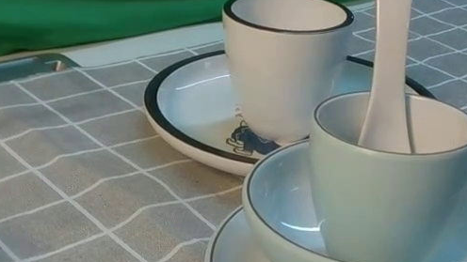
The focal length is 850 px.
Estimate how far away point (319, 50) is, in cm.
48.4
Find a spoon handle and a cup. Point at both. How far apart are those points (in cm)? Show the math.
Spoon handle: at (387, 131), depth ≈ 39.2 cm
Cup: at (287, 30), depth ≈ 52.6 cm
Difference in the image plane ≈ 9.4 cm
Depth difference = 52.6 − 39.2 = 13.4 cm
Straight-line distance = √(difference in the image plane² + depth difference²) = √(9.4² + 13.4²) = 16.4 cm
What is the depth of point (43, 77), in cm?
59.9
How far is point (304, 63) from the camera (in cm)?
48.6
